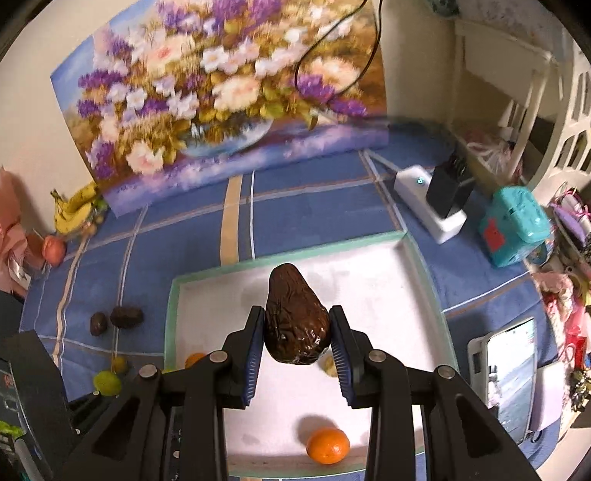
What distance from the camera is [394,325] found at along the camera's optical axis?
0.216 meters

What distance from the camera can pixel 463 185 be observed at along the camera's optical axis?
20.0cm

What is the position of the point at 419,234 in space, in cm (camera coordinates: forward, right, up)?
(27.7, 16.2, 1.0)

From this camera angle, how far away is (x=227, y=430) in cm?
17.8

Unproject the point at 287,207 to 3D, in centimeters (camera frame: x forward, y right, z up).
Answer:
(32.9, -1.1, 4.7)

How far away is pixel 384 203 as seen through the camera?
0.312m

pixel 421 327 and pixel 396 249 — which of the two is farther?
pixel 396 249

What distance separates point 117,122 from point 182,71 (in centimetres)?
15.1

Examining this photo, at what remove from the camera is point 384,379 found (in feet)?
0.200

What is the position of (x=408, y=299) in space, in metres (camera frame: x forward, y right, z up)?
(0.228, 0.122, -0.062)

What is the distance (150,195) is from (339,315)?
0.443 metres

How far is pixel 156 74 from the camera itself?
25.2 cm

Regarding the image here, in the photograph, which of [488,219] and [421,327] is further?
[488,219]

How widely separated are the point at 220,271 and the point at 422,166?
1.155 feet

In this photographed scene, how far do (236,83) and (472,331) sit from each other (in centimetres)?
45.0

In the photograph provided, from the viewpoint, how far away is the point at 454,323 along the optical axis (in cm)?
20.4

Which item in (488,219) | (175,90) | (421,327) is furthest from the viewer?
(175,90)

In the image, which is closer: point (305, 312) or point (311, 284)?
point (305, 312)

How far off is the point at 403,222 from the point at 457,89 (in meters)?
0.360

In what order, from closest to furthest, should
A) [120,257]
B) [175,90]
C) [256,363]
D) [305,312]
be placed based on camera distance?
[256,363] → [305,312] → [175,90] → [120,257]

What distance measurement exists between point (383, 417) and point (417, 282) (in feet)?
0.694

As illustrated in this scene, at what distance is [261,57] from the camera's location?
0.266 meters

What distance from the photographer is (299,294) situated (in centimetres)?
11.6
